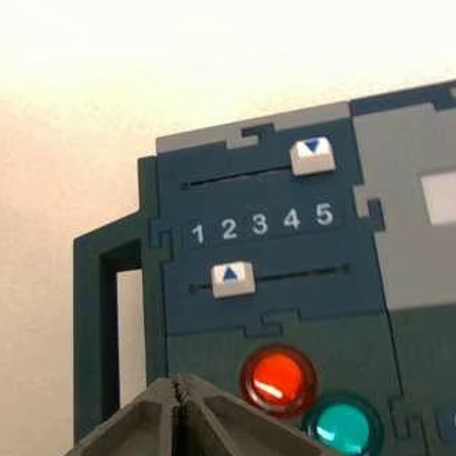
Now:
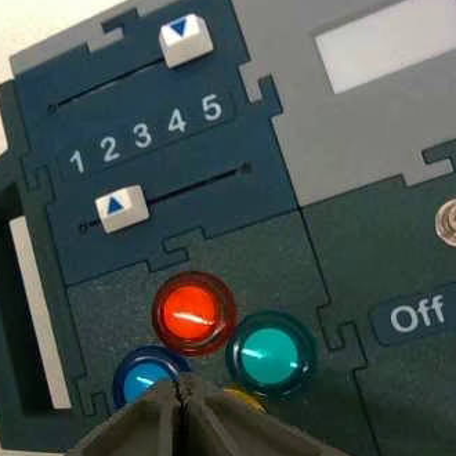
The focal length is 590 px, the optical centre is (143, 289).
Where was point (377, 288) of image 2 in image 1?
[447, 392]
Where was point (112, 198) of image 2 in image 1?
[228, 268]
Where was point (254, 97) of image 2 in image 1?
[362, 213]
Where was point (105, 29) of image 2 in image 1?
[244, 134]
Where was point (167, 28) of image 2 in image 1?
[302, 144]
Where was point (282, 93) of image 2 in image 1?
[386, 215]
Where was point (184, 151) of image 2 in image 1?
[294, 244]
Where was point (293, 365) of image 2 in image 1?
[362, 444]
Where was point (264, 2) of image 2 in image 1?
[383, 141]
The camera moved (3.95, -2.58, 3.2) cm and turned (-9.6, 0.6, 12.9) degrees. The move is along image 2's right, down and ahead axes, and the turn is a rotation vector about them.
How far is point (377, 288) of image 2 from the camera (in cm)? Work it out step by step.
Same point in image 1: (447, 392)
Lens distortion: small
Corrected for the turn = (447, 392) rotated by (9.6, -0.6, -12.9) degrees = (442, 224)
Parallax in x = 442 − 377 = 65 px
Pixels from centre = 442 − 143 = 299 px
Depth = (focal length × move right − pixels from centre × move ahead) / parallax = (590 × 3.95 − 299 × 3.2) / 65 = (2330.5 − 956.8) / 65 = 1373.7 / 65 = 21.1 cm
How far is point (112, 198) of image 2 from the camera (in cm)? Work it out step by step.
Same point in image 1: (228, 268)
Lens distortion: small
Corrected for the turn = (228, 268) rotated by (9.6, -0.6, -12.9) degrees = (205, 150)
Parallax in x = 205 − 112 = 93 px
Pixels from centre = 205 − 143 = 62 px
Depth = (focal length × move right − pixels from centre × move ahead) / parallax = (590 × 3.95 − 62 × 3.2) / 93 = (2330.5 − 198.4) / 93 = 2132.1 / 93 = 22.9 cm
